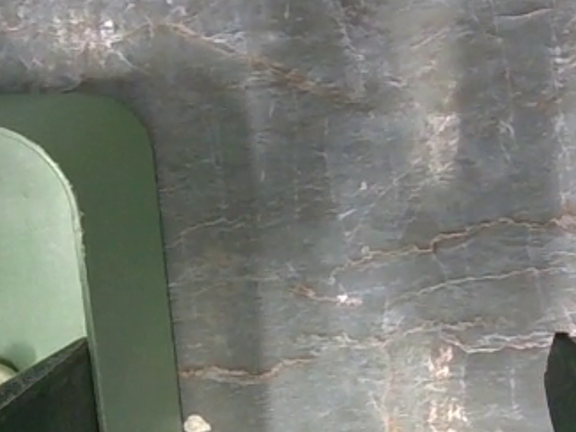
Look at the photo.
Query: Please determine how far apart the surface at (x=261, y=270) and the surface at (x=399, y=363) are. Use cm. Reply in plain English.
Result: Close to 4.4 centimeters.
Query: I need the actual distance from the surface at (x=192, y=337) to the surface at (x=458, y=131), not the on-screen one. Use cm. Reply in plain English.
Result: That's roughly 8.5 centimeters.
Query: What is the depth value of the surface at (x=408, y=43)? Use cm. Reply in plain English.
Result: It's roughly 17.6 centimeters from the lens.
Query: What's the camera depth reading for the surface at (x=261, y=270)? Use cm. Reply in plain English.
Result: 19.3 centimeters, roughly.
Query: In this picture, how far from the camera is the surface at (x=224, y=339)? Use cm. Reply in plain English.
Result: Its depth is about 19.9 centimeters.
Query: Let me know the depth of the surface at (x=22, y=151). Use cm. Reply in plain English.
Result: Estimated at 19.0 centimeters.
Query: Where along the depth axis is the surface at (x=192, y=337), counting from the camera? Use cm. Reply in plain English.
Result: That's 20.0 centimeters.
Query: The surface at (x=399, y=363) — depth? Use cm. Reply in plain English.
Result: 19.7 centimeters.
